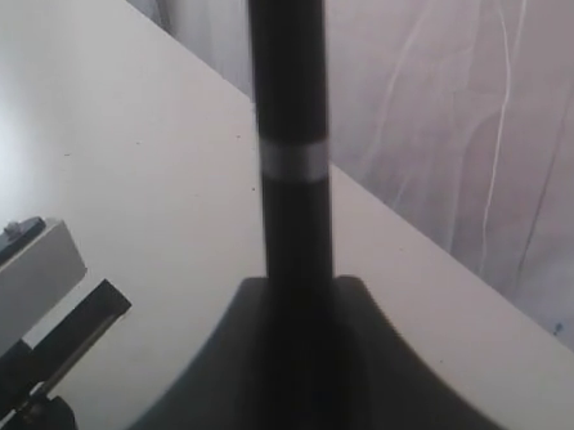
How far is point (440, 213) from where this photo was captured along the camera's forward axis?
0.591 m

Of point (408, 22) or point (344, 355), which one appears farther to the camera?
point (408, 22)

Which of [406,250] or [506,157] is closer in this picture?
[406,250]

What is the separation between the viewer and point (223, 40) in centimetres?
91.8

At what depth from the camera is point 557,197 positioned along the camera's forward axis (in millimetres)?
465

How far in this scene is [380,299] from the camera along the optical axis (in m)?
0.411

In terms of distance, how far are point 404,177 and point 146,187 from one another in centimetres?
25.8

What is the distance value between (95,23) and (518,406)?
72.6 centimetres

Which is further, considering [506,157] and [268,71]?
[506,157]

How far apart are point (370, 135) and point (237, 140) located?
159mm

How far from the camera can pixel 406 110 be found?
0.601 meters

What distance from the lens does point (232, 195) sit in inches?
19.96

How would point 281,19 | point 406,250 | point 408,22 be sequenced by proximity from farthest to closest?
point 408,22 → point 406,250 → point 281,19

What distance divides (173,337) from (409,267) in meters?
0.163

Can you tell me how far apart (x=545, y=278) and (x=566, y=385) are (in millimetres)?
154

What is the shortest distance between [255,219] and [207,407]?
40.0cm

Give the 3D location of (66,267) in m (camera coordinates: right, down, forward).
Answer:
(-0.079, 0.018, 0.232)

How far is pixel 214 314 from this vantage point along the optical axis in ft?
1.318

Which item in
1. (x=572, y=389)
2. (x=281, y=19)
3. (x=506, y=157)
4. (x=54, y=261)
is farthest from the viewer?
(x=506, y=157)

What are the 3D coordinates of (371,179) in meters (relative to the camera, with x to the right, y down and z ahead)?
(0.091, -0.038, 0.684)

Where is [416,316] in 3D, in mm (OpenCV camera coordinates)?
(80, 62, 399)

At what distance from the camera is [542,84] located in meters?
0.452

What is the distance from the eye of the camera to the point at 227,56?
0.919 meters
